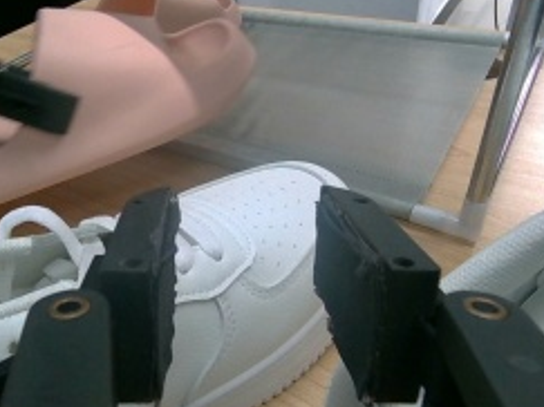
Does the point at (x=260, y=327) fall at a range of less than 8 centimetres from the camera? No
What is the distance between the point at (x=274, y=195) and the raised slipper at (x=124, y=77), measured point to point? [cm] 11.3 centimetres
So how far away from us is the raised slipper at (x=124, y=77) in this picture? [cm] 26.2 centimetres
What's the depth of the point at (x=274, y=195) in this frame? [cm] 22.3 centimetres
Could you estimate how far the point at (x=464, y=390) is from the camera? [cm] 6.6 centimetres
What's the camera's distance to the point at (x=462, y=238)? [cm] 28.0 centimetres
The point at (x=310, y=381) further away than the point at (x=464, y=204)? No
